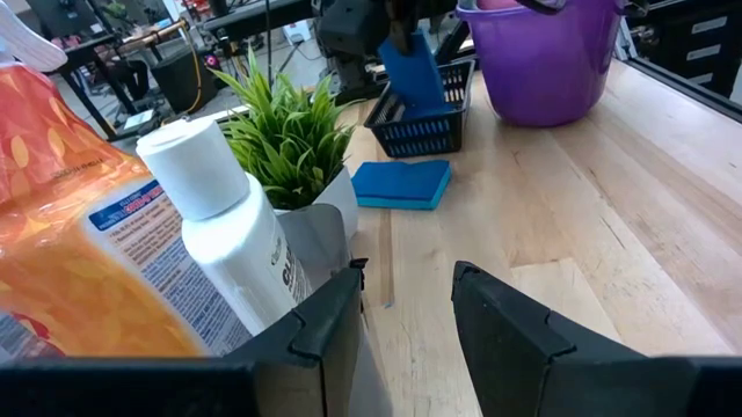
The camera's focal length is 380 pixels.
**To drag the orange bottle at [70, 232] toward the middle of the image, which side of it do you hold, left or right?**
right

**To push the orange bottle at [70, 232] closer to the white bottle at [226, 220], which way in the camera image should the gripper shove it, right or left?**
right

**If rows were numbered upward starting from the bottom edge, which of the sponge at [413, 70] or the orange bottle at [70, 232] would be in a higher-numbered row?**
the sponge

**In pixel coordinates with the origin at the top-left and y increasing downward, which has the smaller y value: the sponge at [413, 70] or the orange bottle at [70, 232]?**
the sponge

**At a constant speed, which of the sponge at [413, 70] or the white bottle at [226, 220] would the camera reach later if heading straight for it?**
the sponge

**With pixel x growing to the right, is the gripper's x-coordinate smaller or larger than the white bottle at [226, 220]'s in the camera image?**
larger

